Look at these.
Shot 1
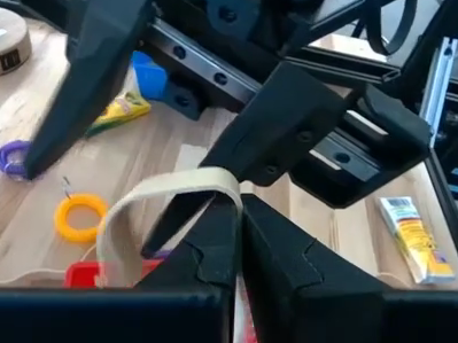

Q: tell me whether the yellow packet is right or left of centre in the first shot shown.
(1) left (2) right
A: 2
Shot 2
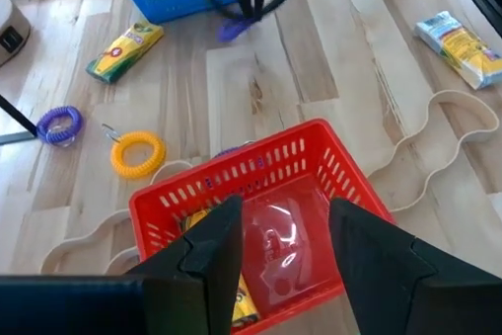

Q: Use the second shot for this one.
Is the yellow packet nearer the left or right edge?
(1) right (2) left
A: 1
